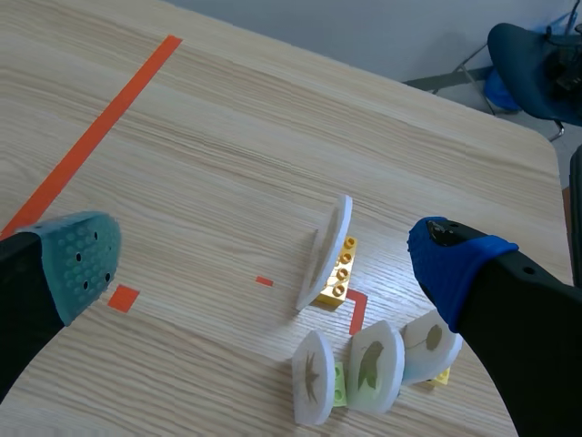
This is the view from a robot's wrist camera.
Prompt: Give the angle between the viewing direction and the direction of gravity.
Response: 29°

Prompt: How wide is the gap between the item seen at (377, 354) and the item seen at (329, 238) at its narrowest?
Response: 2 inches

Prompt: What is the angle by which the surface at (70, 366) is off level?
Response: 0°

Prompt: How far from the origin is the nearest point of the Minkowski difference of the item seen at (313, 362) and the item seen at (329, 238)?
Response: 1 inch

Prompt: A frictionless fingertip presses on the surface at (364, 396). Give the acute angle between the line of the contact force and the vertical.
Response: 87°

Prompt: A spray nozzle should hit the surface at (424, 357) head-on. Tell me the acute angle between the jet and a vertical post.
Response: 73°

